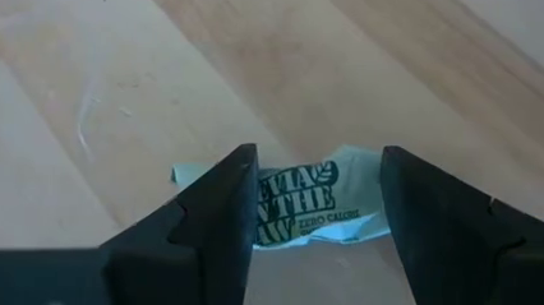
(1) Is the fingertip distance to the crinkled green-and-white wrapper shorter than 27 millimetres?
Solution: Yep.
